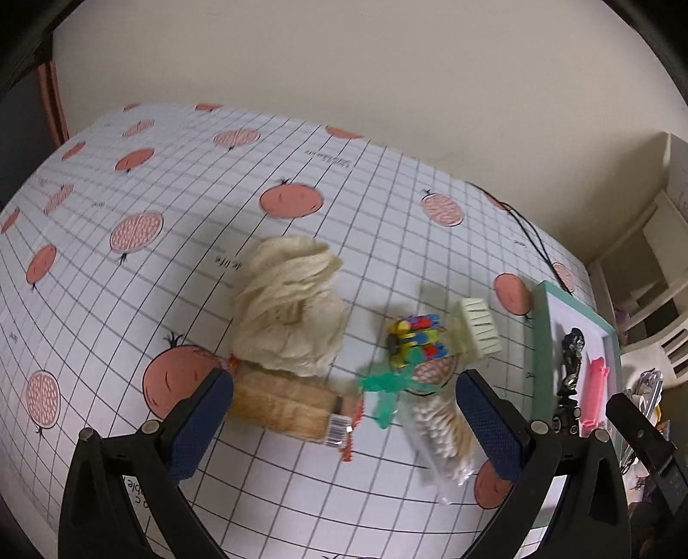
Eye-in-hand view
Query: Is point (134, 302) nearer the camera than the wrapped biscuit pack seen at (284, 403), or is it the reverse?
Result: The wrapped biscuit pack seen at (284, 403)
Query: i need the depth for point (487, 390)
Result: 0.084 meters
Query: i need the depth for point (217, 84)
Result: 0.405 meters
Query: Of point (480, 193) and point (294, 501), which sits deeper in the scene?
Result: Point (480, 193)
Query: For this image, determine the depth of point (481, 479).
Result: 0.170 meters
